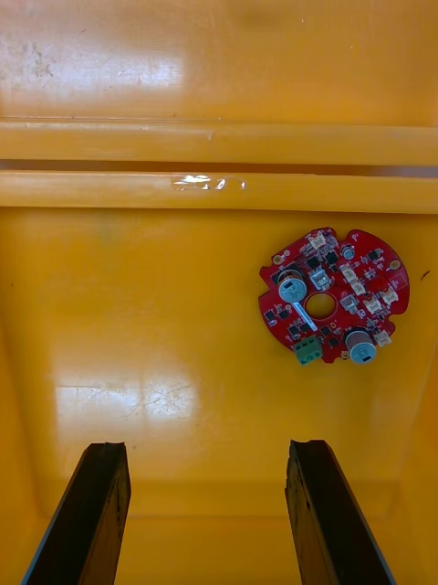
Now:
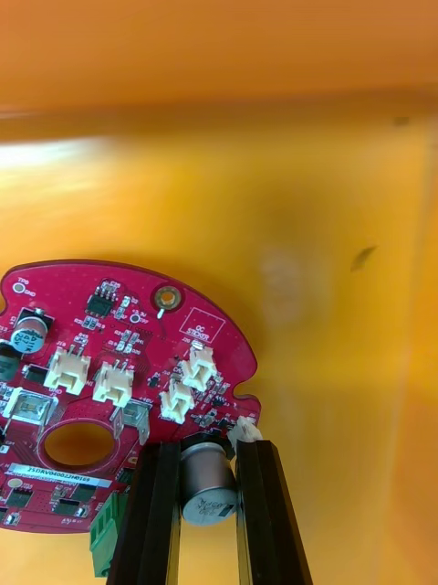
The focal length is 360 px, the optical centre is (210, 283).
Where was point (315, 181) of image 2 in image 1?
[407, 239]
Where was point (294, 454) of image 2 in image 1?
[373, 370]
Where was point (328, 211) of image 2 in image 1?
[411, 253]
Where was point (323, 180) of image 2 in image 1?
[411, 239]
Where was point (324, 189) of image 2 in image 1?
[411, 243]
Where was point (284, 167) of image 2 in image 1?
[395, 233]
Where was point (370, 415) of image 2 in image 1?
[416, 355]
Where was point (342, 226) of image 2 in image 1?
[416, 260]
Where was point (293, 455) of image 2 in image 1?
[373, 370]
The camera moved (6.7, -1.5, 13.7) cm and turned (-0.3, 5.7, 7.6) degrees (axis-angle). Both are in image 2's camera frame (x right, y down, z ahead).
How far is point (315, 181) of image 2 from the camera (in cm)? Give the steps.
Same point in image 1: (407, 239)
Lens distortion: small
Without the rotation = (407, 239) rotated by (0.3, -5.7, -7.6) degrees = (356, 217)
Parallax in x = 356 - 315 = 41 px
Pixels from centre = 356 - 210 = 146 px
Depth = (focal length · move right - pixels from centre · move ahead) / parallax = (360 · 6.7 - 146 · 13.7) / 41 = (2412 - 2000.2) / 41 = 411.8 / 41 = 10.0 cm
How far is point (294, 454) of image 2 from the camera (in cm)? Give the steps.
Same point in image 1: (373, 370)
Lens distortion: small
Without the rotation = (373, 370) rotated by (0.3, -5.7, -7.6) degrees = (341, 346)
Parallax in y = 346 - 454 = -108 px
Pixels from centre = 346 - 283 = 63 px
Depth = (focal length · move down - pixels from centre · move ahead) / parallax = (360 · (-1.5) - 63 · 13.7) / (-108) = (-540 - 863.1) / (-108) = -1403.1 / (-108) = 13.0 cm
